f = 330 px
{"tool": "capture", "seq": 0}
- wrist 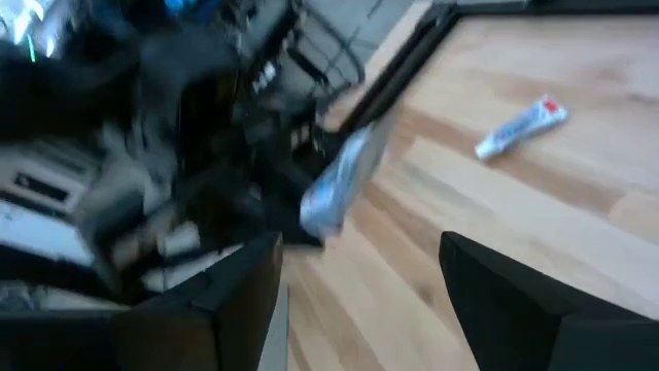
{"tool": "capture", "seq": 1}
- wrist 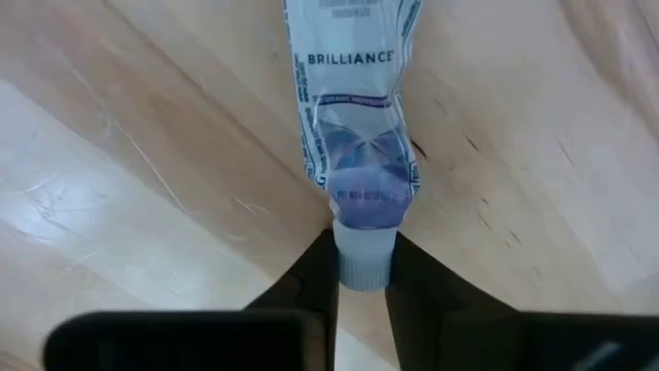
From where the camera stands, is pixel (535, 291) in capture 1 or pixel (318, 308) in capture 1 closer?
pixel (318, 308) in capture 1

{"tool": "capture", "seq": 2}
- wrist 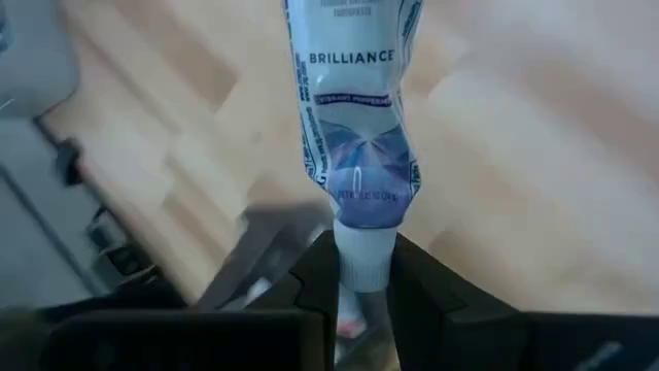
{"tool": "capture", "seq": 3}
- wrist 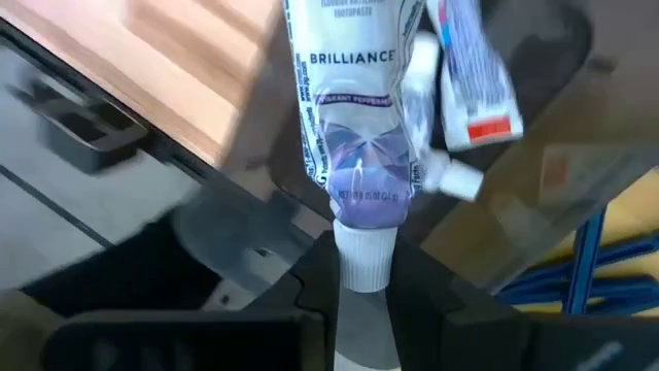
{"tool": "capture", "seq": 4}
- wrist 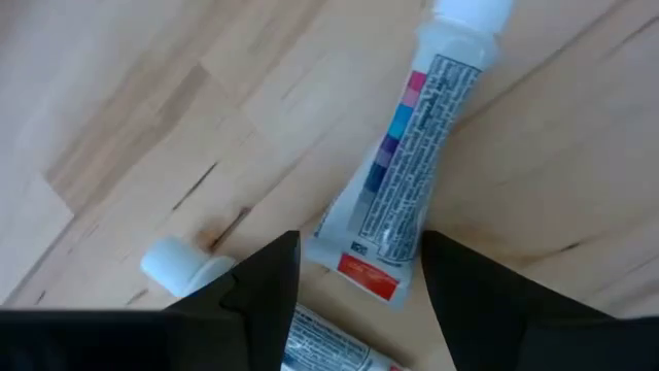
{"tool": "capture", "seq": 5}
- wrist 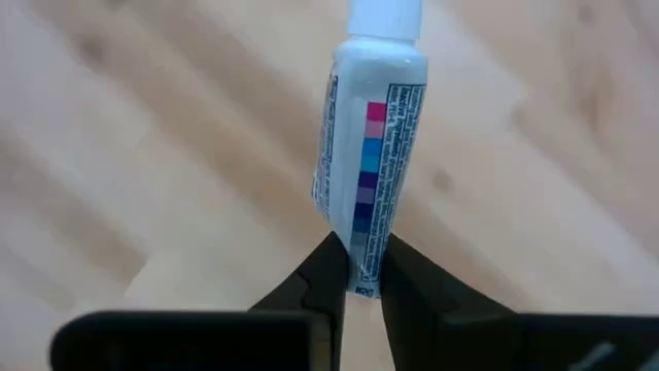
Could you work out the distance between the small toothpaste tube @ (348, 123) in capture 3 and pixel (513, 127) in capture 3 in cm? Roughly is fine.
12

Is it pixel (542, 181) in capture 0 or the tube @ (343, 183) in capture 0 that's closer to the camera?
tube @ (343, 183) in capture 0

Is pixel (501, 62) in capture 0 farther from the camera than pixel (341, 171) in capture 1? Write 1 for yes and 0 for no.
1

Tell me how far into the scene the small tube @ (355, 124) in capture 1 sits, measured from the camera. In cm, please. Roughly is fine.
7

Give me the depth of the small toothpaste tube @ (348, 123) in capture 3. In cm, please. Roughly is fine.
8

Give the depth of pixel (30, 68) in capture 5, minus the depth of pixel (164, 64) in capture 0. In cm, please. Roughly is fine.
6

